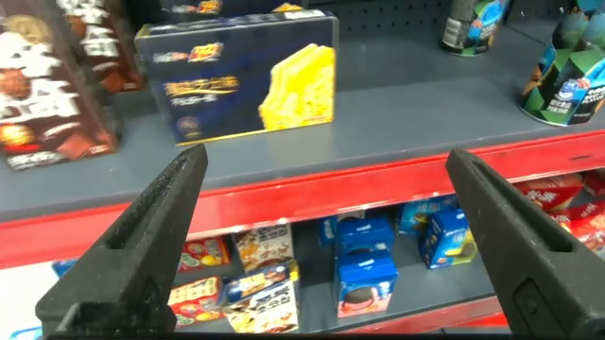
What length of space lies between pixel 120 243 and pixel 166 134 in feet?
0.877

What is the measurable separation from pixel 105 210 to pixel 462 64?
1.514ft

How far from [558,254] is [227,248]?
2.023 feet

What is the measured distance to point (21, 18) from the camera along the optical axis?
0.215 metres

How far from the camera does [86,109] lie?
26.6cm

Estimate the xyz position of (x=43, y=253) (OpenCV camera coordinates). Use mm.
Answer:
(-215, 65, 257)

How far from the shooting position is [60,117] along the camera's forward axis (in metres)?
0.263

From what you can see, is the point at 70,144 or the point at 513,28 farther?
the point at 513,28

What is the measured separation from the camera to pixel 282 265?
496 mm

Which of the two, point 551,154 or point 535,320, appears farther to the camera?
point 551,154

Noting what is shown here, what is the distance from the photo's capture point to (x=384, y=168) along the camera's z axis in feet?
0.954

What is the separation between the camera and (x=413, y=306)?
1.975 ft

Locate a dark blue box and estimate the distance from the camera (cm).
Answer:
(245,76), 27.5 cm

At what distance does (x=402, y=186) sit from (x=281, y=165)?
118 mm

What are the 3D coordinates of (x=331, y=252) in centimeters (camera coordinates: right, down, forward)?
(6.3, 16.8, 67.4)

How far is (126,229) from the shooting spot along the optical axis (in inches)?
3.23

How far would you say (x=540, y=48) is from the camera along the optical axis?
0.481 meters

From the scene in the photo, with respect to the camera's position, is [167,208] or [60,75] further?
[60,75]
